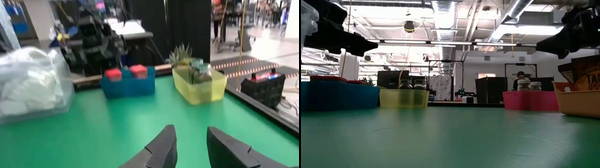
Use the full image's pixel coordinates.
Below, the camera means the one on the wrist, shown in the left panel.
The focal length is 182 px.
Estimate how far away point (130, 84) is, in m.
0.599
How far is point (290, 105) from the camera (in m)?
2.120
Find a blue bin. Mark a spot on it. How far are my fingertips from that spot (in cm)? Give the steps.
Where the fingertips would meet: at (192, 132), depth ~ 10.9 cm
Blue bin: at (127, 87), depth ~ 60.3 cm
Forward = object depth - fingertip depth = 60.3 - 10.9 = 49.4 cm
Right of the fingertips ~ -16.7 cm
Down from the fingertips ~ -6.8 cm
Straight-line distance = sqrt(forward**2 + right**2 + down**2) = sqrt(49.4**2 + (-16.7)**2 + (-6.8)**2) = 52.6 cm
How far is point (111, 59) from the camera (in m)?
0.668
